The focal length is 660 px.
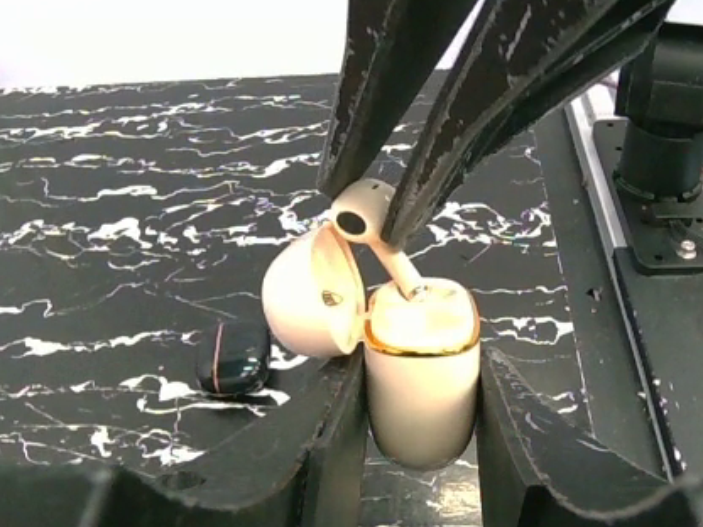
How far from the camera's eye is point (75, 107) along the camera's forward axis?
732mm

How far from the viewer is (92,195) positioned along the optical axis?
0.601 meters

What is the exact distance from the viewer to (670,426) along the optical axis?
13.88 inches

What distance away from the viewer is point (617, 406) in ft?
1.251

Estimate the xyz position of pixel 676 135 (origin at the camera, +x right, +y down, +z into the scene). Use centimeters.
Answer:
(23.3, -9.2, 44.9)

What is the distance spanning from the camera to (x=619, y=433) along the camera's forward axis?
1.195 feet

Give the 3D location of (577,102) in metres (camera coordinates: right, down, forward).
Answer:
(0.219, -0.157, 0.623)

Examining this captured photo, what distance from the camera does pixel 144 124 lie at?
687 mm

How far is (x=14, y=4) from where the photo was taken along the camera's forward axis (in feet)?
2.597

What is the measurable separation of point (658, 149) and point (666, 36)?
0.085m

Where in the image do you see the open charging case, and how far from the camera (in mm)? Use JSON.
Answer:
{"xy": [423, 414], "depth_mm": 119}

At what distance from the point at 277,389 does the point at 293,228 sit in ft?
0.519

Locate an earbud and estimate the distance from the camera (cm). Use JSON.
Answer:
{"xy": [362, 217], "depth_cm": 15.1}

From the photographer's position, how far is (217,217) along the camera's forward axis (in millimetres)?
554

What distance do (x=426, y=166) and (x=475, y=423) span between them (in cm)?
5.1

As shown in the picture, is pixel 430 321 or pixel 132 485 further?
pixel 430 321

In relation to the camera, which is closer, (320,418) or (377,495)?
(320,418)

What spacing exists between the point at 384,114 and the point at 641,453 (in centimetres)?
29.5

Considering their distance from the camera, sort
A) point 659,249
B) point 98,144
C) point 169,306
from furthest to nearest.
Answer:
1. point 98,144
2. point 169,306
3. point 659,249
